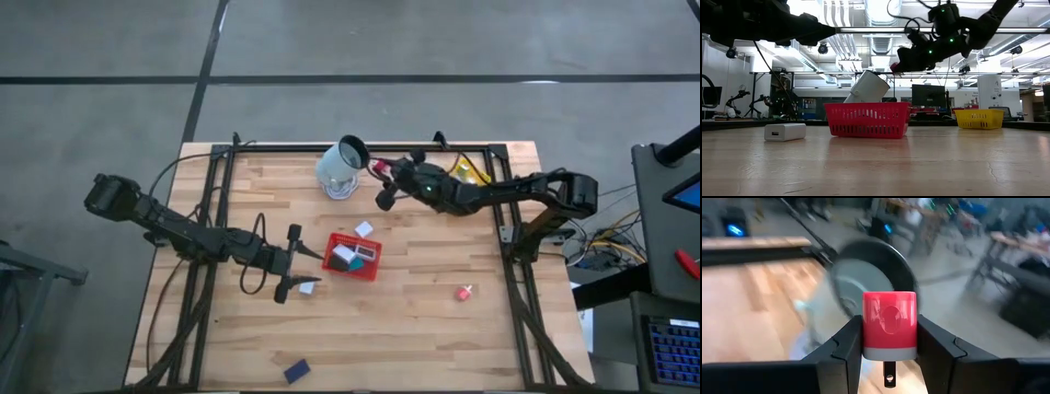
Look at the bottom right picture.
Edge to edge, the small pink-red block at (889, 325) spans 3 cm.
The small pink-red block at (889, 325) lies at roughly 9 cm from the camera.
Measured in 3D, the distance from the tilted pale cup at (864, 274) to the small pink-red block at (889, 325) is 14 cm.
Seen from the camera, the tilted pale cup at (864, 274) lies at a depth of 22 cm.
